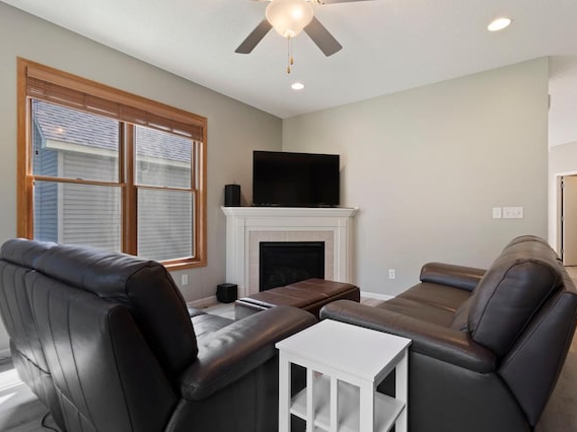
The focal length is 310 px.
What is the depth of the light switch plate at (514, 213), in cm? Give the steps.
Opposite edges: (502, 212), (523, 212)
Physical span: about 21.8 cm
Span in pixels = 523 - 502 = 21 px
Depth = focal length * physical span / span in pixels = 310 * 21.8 / 21 = 321.8 cm
